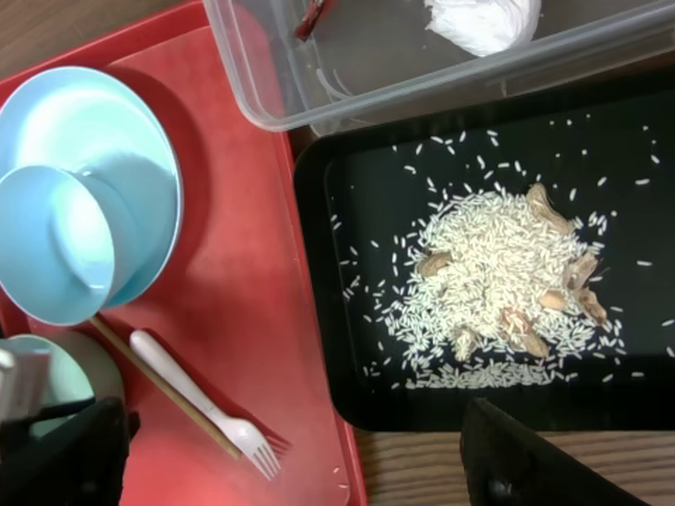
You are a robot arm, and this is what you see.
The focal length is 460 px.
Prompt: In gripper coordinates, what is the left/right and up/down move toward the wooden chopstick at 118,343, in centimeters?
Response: The in-plane displacement from the gripper axis to the wooden chopstick at 118,343 amounts to 14.6 centimeters left and 15.4 centimeters down.

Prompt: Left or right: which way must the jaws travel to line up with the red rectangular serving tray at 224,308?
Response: Hmm, left.

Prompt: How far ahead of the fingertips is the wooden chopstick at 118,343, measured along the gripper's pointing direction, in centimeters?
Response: 23.8 centimeters along the approach axis.

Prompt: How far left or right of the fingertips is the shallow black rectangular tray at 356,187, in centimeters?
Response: For the shallow black rectangular tray at 356,187: 4.0 centimeters right.

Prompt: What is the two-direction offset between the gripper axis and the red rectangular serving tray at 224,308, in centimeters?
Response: The alignment correction needed for the red rectangular serving tray at 224,308 in the gripper's own frame is 5.4 centimeters left and 11.2 centimeters down.

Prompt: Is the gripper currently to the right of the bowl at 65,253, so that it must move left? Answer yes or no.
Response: yes

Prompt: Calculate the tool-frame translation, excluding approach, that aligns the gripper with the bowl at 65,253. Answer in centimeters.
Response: The sideways and vertical offset from the gripper's axis to the bowl at 65,253 is 19.4 centimeters left and 8.8 centimeters down.

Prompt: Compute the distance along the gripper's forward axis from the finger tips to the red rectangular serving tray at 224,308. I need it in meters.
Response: 0.226 meters more.

